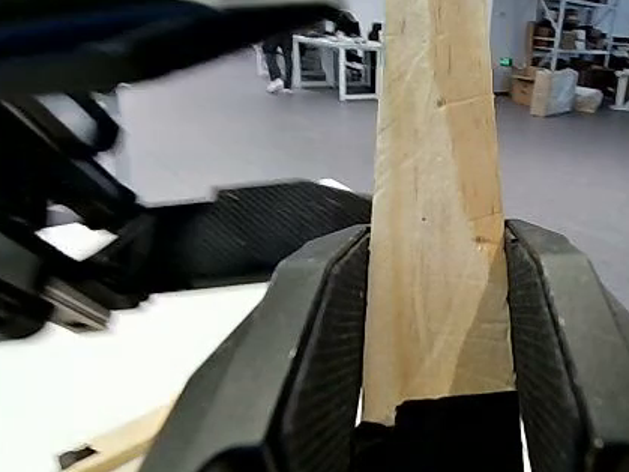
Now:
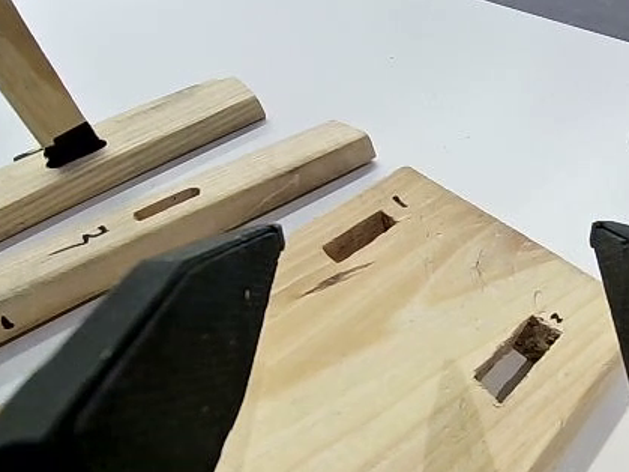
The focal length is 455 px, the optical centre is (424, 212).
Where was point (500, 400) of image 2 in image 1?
out of view
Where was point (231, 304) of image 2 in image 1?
on the gripper
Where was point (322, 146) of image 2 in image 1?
hidden
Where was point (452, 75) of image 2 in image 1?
hidden
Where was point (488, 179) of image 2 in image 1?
out of view
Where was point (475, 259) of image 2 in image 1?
out of view
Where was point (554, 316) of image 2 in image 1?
out of view
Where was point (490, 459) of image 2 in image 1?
out of view
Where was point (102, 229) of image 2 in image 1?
out of view
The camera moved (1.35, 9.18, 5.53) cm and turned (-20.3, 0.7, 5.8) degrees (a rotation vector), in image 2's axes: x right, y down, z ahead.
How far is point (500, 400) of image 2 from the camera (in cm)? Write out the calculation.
Same point in image 1: out of view, so can't triangulate
Estimated depth: about 14.9 cm
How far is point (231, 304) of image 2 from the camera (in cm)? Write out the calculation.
Same point in image 1: it moves with the camera, so can't triangulate
Estimated depth: about 8.0 cm
